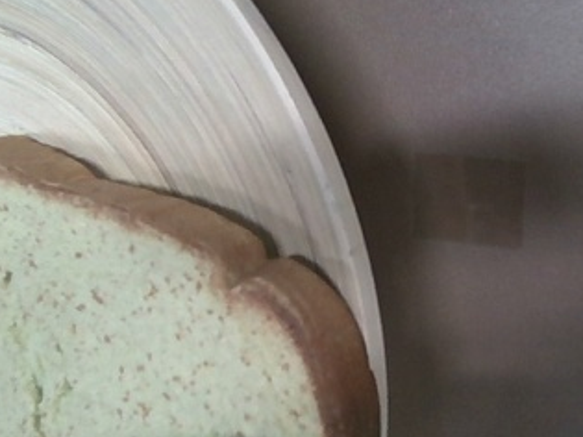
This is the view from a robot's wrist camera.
Camera distance of pixel 319,145? -> Somewhere near 15.6 cm.
Pixel 434,323 is less than 10 cm from camera, true? -> no
Give a pixel on the bread, and its distance along the optical axis in cm. Not visible? Then just say "can't see it". -> 117,341, 18.8 cm
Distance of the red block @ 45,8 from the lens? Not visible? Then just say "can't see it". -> can't see it
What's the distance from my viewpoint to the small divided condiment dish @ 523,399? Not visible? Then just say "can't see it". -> can't see it
